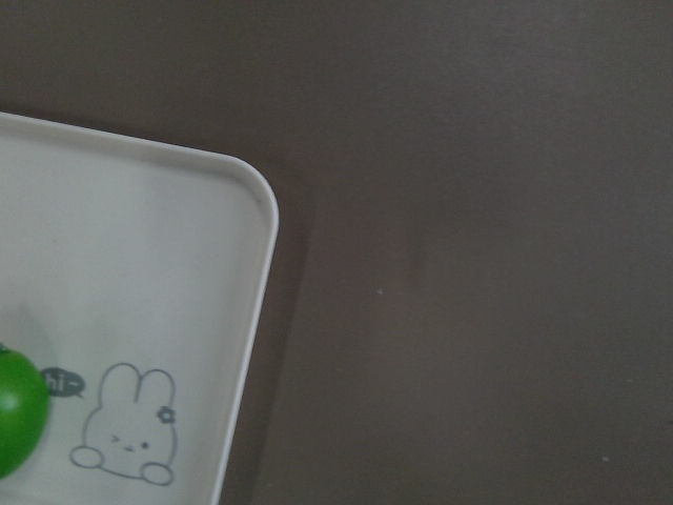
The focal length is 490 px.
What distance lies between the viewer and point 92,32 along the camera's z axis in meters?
0.272

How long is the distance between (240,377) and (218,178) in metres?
0.108

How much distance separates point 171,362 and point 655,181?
0.279 m

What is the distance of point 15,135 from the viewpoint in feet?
0.898

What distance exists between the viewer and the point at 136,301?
0.888 feet

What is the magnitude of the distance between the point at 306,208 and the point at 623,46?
0.189 metres

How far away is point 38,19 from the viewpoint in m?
0.274

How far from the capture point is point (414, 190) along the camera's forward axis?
0.864ft

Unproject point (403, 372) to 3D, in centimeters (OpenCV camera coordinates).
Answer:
(3.6, 6.6, 26.5)

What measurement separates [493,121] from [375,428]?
0.584ft

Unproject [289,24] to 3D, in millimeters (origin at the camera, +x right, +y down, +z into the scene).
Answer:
(-26, -124, 266)

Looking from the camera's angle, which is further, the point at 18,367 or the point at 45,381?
the point at 45,381

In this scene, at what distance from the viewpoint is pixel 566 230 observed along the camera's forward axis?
0.851 ft

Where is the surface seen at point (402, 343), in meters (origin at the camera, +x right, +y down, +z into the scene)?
(0.035, 0.050, 0.265)

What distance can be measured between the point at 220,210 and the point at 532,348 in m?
0.185

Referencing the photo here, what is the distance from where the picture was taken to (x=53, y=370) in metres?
0.273

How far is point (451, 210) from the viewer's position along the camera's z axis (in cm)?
26.2

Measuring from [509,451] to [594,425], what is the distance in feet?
0.156

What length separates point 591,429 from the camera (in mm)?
260
